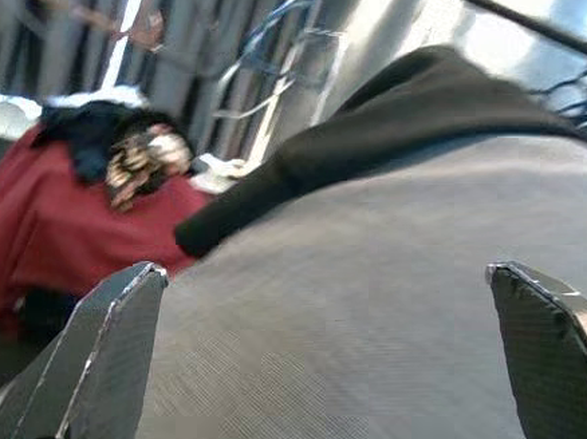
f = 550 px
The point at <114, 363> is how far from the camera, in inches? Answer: Roughly 3.2 in from the viewpoint.
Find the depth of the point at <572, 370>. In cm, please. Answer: Around 8.0 cm.
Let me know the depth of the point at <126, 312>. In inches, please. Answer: The point at <126, 312> sits about 3.4 in away.
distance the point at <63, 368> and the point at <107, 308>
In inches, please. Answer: About 0.5 in.
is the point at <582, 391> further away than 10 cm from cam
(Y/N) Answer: N.
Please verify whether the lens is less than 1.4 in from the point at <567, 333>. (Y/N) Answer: N.
